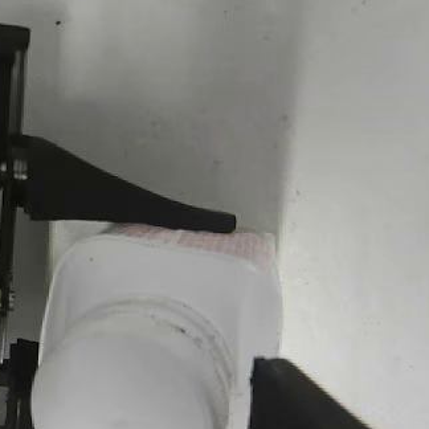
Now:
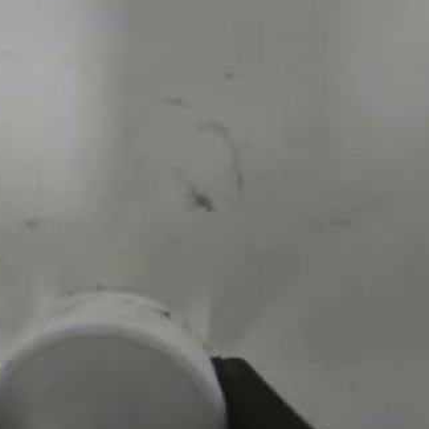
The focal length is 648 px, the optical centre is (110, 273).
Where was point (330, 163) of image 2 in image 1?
out of view
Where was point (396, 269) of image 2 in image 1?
out of view
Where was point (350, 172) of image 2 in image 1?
out of view
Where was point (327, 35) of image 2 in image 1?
out of view
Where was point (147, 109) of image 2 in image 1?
out of view
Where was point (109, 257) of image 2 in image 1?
out of view
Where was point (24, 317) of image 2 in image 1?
out of view
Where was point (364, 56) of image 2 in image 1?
out of view
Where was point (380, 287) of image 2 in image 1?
out of view
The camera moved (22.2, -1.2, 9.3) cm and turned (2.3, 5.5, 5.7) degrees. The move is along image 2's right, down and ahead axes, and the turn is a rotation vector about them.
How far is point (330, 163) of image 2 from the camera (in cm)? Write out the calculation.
Same point in image 1: out of view, so can't triangulate
Estimated depth ≈ 12.6 cm
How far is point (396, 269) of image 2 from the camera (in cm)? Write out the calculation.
Same point in image 1: out of view, so can't triangulate
Estimated depth ≈ 12.9 cm
